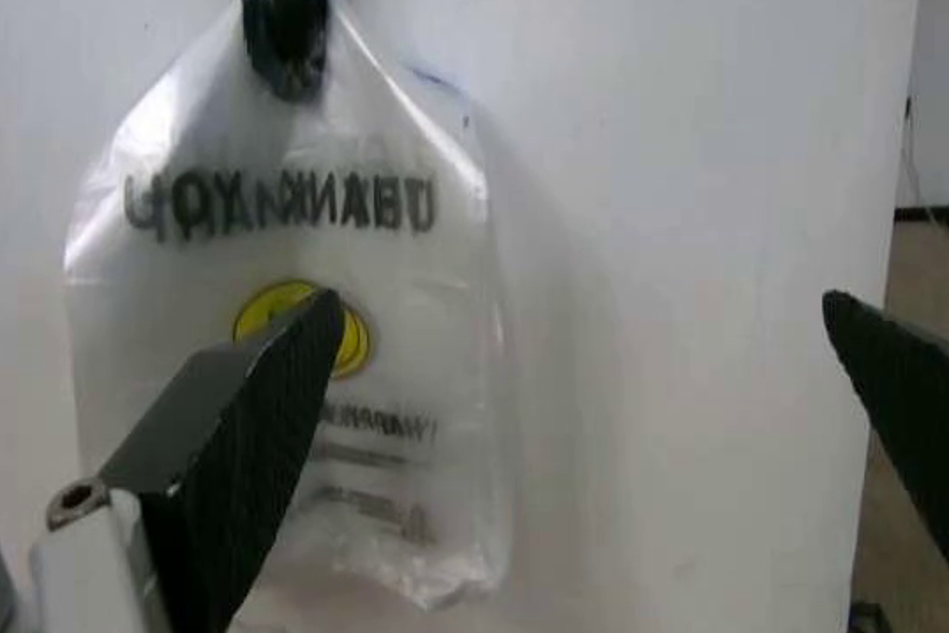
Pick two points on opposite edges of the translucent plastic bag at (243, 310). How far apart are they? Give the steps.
True size ≈ 29.5 cm
Edges: (71, 326), (495, 289)
Apparent size = sqrt((495 - 71)^2 + (326 - 289)^2) = 426 px
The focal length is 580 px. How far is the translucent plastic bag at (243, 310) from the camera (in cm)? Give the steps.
Distance from the camera = focal length * true size / apparent size = 580 * 29.5 / 426 = 40.2 cm
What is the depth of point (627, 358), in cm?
51.9
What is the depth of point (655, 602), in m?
0.565
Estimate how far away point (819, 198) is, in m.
0.499
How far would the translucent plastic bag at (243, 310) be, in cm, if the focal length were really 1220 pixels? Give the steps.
Distance from the camera = focal length * true size / apparent size = 1220 * 29.5 / 426 = 84.5 cm
